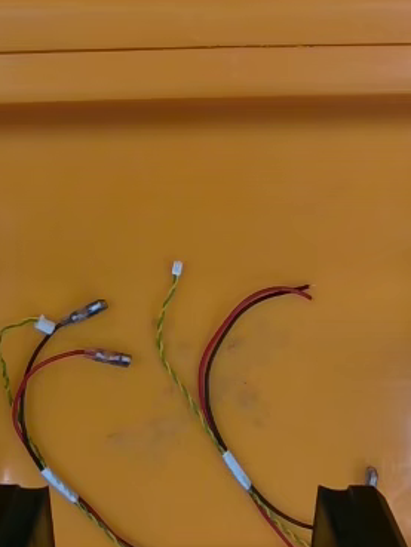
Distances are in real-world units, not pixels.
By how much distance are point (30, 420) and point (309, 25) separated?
0.218 metres

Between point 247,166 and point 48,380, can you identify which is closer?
point 247,166

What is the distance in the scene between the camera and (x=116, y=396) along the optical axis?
28.5 cm

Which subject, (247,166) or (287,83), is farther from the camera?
(247,166)

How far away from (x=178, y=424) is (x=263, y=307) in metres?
0.072

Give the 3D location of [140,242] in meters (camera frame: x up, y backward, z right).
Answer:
(0.014, -0.262, -0.029)

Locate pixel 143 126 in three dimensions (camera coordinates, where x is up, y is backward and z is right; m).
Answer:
(0.063, -0.246, -0.027)

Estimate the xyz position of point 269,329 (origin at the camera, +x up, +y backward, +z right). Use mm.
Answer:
(-26, -279, 30)

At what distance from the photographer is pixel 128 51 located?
178 millimetres

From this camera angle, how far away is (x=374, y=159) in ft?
0.843

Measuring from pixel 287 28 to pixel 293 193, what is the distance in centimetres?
9.2

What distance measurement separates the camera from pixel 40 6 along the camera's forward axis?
174 millimetres

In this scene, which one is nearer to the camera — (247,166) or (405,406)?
(247,166)

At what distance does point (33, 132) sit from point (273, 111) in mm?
103

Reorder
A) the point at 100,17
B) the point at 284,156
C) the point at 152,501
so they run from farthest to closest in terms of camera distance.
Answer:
1. the point at 152,501
2. the point at 284,156
3. the point at 100,17

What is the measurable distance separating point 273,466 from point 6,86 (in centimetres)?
22.0

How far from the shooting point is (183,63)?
180mm

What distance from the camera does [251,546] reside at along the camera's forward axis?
1.038 ft

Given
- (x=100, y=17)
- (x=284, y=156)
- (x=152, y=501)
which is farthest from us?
(x=152, y=501)

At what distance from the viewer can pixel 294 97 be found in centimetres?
18.6

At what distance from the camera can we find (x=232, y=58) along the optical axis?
18.0 centimetres

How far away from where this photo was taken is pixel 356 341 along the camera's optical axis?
0.930ft
